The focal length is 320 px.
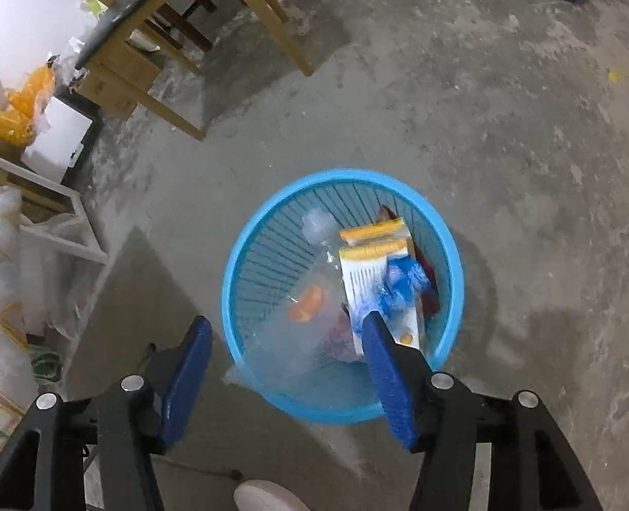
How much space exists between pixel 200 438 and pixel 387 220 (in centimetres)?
57.8

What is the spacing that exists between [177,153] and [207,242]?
0.336 metres

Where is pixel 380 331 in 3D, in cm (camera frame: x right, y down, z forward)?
(2.2, 2.5, 10.2)

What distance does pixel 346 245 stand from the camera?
0.334m

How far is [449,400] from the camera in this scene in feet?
0.226

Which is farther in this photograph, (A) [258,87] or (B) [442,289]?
(A) [258,87]

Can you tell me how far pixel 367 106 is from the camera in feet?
1.875

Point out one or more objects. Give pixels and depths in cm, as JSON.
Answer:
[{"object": "orange peel", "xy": [309, 305], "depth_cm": 31.8}, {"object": "crumpled blue wrapper", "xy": [403, 285], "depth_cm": 28.9}]

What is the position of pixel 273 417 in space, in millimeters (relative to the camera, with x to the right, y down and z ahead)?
(-67, 290, 504)

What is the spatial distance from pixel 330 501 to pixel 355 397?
31.2cm

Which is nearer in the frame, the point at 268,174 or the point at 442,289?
the point at 442,289

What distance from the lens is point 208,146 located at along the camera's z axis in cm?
75.3

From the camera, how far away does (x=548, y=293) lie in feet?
1.201

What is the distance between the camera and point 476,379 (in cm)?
38.6

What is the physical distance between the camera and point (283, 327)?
30.4 centimetres

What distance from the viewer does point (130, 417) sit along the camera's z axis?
0.059 metres

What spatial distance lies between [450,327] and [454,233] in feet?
0.848

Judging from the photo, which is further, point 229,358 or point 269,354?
point 229,358
